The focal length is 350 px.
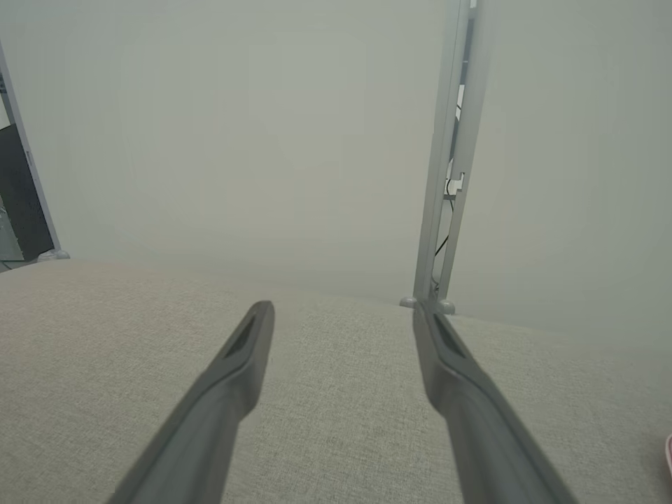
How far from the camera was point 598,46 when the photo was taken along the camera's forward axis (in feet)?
1.67

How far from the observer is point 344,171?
674 millimetres

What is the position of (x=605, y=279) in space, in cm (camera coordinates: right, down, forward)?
(47.8, 4.9, 59.8)

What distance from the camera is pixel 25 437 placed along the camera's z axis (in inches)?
8.93

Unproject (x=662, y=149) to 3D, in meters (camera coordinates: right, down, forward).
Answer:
(0.497, -0.157, 0.516)

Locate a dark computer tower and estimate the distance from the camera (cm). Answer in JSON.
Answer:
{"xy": [12, 195], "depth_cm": 121.8}

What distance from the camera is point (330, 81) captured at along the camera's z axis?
63.1cm

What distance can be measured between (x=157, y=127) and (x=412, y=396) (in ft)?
2.44

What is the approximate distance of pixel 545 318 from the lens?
2.143 feet

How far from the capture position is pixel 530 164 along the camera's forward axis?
1.927 ft

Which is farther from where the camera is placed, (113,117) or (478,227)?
(113,117)

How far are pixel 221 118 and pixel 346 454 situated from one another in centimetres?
66.7

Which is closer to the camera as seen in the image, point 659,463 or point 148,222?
point 659,463

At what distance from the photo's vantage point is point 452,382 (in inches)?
3.03

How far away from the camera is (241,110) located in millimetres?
687

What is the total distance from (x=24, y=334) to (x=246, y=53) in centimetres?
56.4

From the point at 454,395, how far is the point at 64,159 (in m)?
1.04

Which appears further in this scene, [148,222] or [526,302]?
[148,222]
